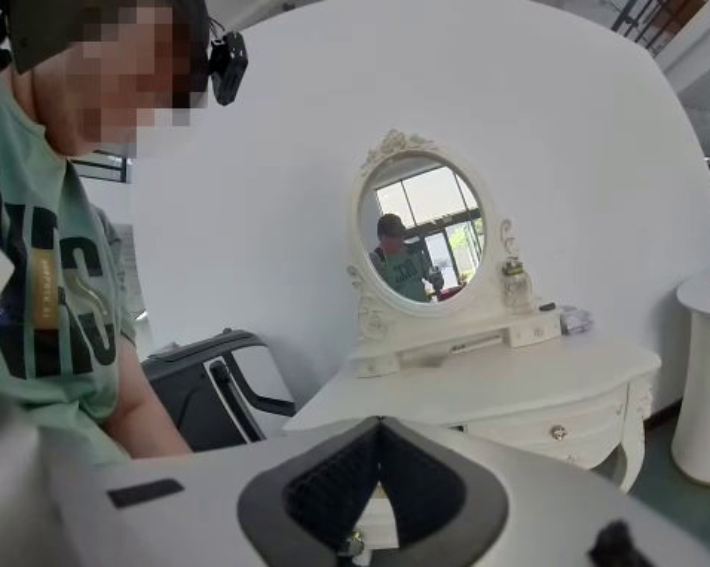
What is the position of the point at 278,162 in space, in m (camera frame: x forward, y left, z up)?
(0.996, 0.364, 0.569)

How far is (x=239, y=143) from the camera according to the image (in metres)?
1.09

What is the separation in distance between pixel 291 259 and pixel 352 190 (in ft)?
1.28

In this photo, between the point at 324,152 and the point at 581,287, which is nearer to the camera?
the point at 581,287

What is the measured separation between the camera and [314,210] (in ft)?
3.08

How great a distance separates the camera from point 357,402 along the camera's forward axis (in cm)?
60.3

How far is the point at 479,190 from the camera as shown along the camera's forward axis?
2.283 ft

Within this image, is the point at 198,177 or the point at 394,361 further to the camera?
the point at 198,177

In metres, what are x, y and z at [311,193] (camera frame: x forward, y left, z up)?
(0.939, 0.189, 0.382)

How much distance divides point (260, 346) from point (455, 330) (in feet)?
2.43

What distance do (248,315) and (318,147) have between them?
2.813ft

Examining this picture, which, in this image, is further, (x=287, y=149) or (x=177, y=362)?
(x=287, y=149)

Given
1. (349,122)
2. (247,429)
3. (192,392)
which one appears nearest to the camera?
(192,392)

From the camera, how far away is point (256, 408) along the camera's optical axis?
0.67 m

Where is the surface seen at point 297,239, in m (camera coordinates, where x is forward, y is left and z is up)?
(0.974, 0.248, 0.191)

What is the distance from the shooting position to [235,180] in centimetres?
110.4

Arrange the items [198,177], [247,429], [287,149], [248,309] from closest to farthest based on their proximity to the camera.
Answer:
1. [247,429]
2. [287,149]
3. [248,309]
4. [198,177]

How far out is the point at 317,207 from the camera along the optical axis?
93.2cm

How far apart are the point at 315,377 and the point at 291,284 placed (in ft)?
1.45

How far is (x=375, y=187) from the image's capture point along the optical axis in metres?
0.86

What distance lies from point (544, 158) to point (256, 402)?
52.62 inches

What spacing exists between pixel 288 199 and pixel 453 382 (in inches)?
37.87

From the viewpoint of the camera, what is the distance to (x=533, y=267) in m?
0.64
